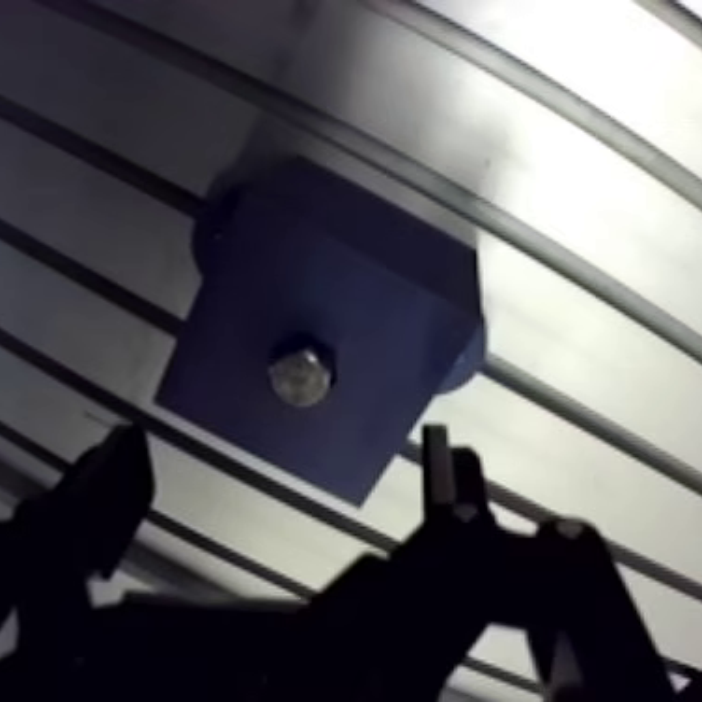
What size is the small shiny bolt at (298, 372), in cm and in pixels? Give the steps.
Actual size ≈ 1.7 cm
Endpoints: (286, 353), (317, 404)
Size in pixels = √((317 − 286)² + (404 − 353)²) = 60 px
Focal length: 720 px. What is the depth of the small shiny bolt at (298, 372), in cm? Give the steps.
Distance from the camera = focal length × actual size ÷ size in pixels = 720 × 1.7 ÷ 60 = 20.4 cm
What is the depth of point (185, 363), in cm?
20.6
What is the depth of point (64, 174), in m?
0.254
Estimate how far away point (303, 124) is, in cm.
24.7
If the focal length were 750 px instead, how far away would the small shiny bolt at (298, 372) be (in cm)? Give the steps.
Distance from the camera = focal length × actual size ÷ size in pixels = 750 × 1.7 ÷ 60 = 21.2 cm
